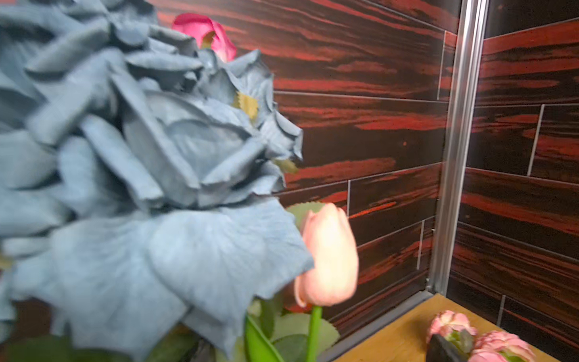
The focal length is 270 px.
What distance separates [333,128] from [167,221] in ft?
1.00

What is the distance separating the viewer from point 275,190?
11.3 cm

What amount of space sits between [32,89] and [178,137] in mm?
41

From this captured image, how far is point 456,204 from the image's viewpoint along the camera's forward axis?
0.52 meters

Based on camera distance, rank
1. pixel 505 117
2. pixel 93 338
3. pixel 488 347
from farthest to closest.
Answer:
pixel 505 117 > pixel 488 347 > pixel 93 338

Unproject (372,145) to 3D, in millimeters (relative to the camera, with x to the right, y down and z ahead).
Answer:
(132, -51, 409)

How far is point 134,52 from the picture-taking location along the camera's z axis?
9.6cm

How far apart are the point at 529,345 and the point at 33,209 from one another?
2.029 feet

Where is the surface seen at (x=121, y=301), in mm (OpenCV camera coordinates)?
(-44, 30, 72)

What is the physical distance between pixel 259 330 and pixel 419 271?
0.54 m

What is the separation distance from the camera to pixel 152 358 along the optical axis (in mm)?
96

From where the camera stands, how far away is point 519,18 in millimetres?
418

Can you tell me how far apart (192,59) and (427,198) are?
52.2 cm

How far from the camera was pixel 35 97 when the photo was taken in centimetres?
8.3

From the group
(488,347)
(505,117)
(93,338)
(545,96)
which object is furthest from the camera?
(505,117)

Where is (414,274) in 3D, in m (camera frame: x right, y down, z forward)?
(0.268, 0.188, 0.537)

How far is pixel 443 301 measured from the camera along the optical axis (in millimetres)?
507

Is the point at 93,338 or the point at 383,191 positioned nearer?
the point at 93,338

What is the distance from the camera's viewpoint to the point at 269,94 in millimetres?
162

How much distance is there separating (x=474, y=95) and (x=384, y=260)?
34.0cm

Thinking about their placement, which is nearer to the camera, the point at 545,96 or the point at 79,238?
the point at 79,238

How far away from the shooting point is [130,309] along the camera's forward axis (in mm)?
73
